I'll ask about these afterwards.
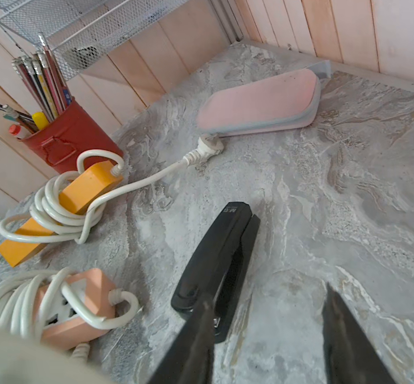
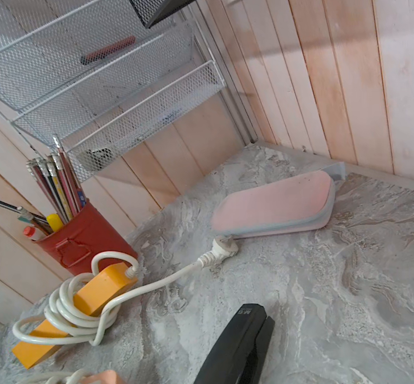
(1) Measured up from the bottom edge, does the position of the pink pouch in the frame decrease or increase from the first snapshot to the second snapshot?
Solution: decrease
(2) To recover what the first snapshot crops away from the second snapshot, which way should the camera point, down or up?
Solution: up
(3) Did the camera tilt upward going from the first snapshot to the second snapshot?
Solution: yes
